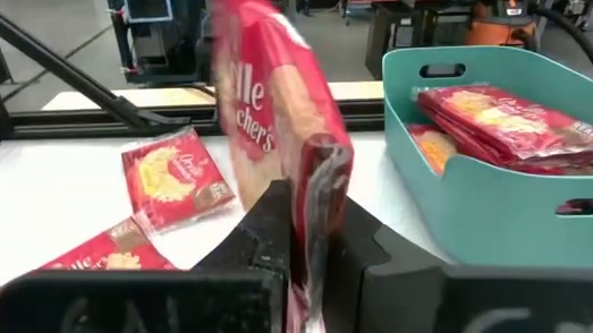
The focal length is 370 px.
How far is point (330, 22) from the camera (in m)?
4.076
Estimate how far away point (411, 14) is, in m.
2.596
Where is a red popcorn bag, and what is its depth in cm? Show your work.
Position in the image: (178, 187)
Opposite edges: (129, 192), (214, 164)
Apparent size = sqrt((214 - 129)^2 + (192 - 164)^2) = 89 px
Actual size ≈ 10.1 cm
Distance = focal length * actual size / apparent size = 370 * 10.1 / 89 = 42.0 cm
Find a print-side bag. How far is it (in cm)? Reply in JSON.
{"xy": [281, 122], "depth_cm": 9.3}
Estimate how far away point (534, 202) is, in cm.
25.3
